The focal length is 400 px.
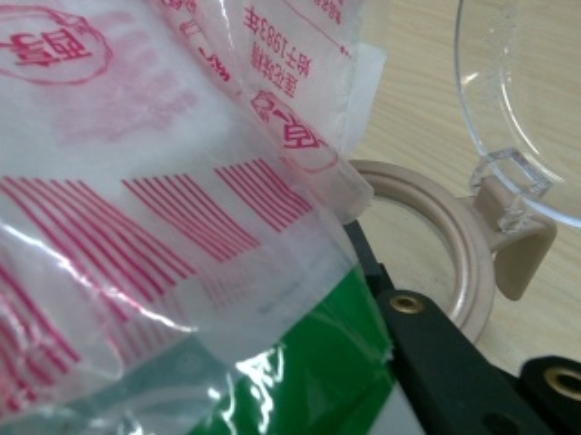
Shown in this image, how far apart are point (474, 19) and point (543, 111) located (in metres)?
0.197

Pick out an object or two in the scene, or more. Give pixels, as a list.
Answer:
- film (82,225)

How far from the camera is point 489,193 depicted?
118mm

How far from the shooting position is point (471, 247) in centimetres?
11.4

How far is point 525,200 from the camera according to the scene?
106mm

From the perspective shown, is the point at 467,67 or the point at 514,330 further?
the point at 514,330

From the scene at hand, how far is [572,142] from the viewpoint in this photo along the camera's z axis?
0.245 m

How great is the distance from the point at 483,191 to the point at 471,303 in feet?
0.118

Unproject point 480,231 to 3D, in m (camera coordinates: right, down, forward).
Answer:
(0.055, 0.004, 0.116)

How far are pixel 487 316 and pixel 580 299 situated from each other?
0.123 meters

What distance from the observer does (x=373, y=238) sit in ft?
0.745

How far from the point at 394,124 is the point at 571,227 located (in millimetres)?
125

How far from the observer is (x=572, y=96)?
0.876 feet

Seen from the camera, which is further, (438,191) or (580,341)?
(580,341)

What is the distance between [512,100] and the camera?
275 millimetres

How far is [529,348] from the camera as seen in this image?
180 millimetres

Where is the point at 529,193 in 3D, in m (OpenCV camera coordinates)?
(0.064, -0.007, 0.107)

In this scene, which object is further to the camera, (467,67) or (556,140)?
(556,140)
